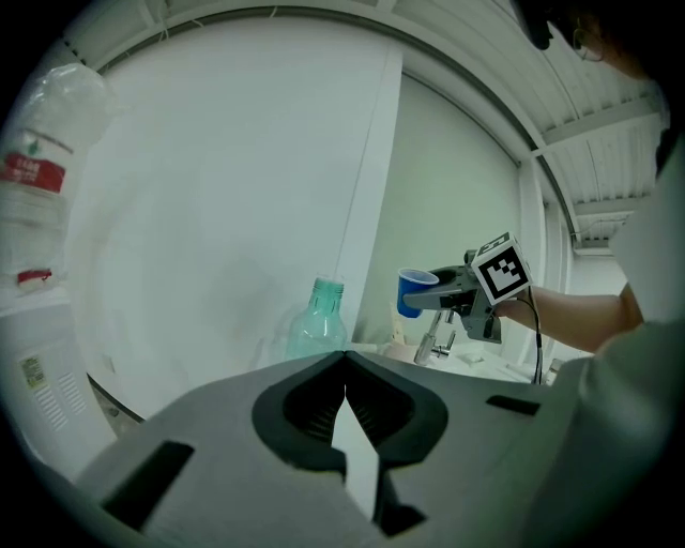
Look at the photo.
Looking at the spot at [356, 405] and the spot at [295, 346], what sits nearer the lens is the spot at [356, 405].
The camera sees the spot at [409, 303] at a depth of 25.3 cm.
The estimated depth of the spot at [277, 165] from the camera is 40.3 cm.
